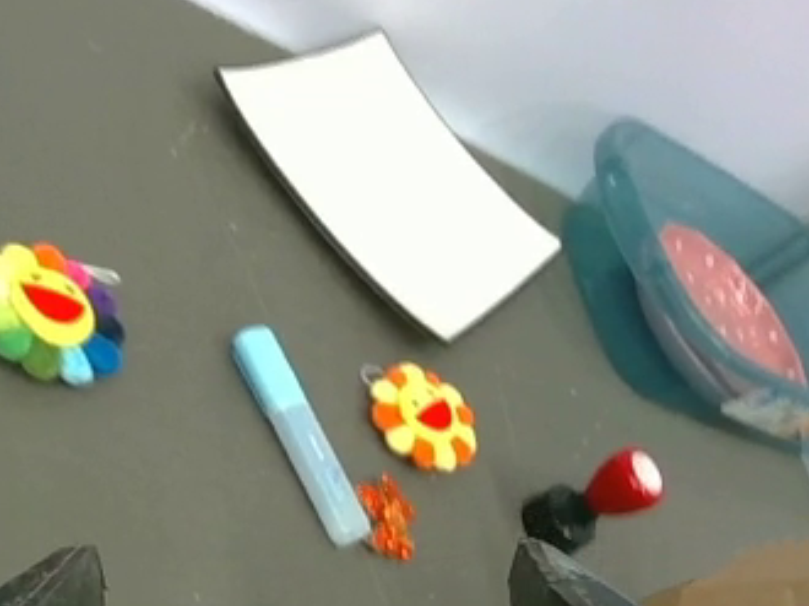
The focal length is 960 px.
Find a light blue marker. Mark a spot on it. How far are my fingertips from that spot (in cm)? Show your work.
Where the fingertips would meet: pixel (303, 566), depth ≈ 14.9 cm
Light blue marker: pixel (261, 356), depth ≈ 47.7 cm
Forward = object depth − fingertip depth = 47.7 − 14.9 = 32.8 cm
Right of the fingertips ≈ -1.9 cm
Down from the fingertips ≈ -6.2 cm
Distance = √(forward² + right² + down²) = √(32.8² + (-1.9)² + (-6.2)²) = 33.4 cm
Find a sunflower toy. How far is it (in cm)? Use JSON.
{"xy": [42, 307], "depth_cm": 40.7}
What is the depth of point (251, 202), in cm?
56.2
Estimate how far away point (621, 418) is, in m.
0.692
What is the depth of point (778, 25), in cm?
73.4
